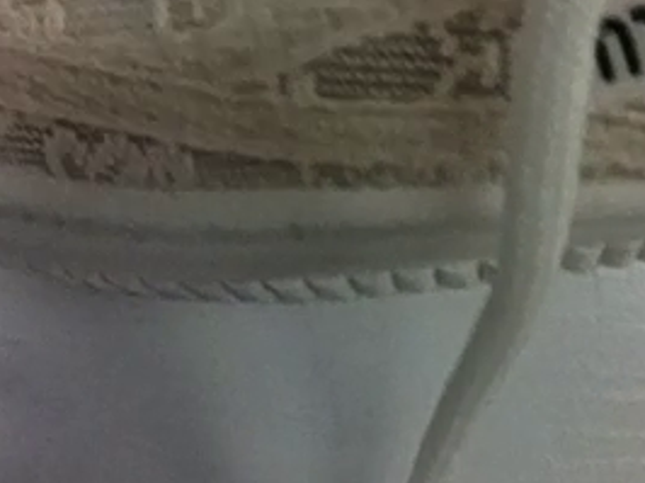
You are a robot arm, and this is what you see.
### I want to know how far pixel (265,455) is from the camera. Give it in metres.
0.117 m

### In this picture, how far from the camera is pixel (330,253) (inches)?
3.0 in

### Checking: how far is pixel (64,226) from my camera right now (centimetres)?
7.9 cm

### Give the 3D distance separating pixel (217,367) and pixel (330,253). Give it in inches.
1.8 in

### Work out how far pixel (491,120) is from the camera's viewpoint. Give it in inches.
2.4 in

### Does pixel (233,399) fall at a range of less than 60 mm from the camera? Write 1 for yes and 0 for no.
0

